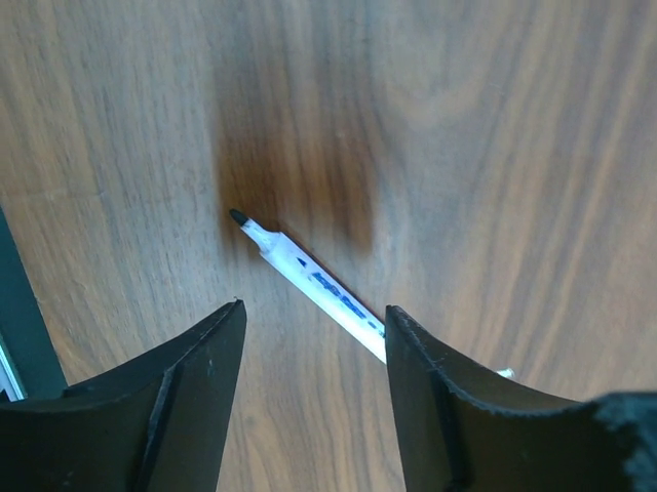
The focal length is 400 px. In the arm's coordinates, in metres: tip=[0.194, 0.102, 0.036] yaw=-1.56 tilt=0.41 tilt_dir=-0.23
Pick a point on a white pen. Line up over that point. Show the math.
White pen: at (317, 287)
Spot straight below the gripper: (309, 286)
Offset right in the image: about 0.004 m
Offset up in the image: about 0.000 m
Image right, in the arm's axes = (cos(yaw), sin(yaw)) = (cos(-1.56), sin(-1.56)) = (0.011, -1.000)
Image up, in the arm's axes = (-sin(yaw), cos(yaw)) = (1.000, 0.011)
Move = offset right * image right + offset up * image up = 0.004 * (0.011, -1.000) + 0.000 * (1.000, 0.011) = (0.000, -0.004) m
Target = tip + move = (0.194, 0.102) + (0.000, -0.004) = (0.194, 0.098) m
Distance to move = sqrt(0.000^2 + (-0.004)^2) = 0.004 m
Lined up already (within 0.02 m)? 0.004 < 0.02, so yes
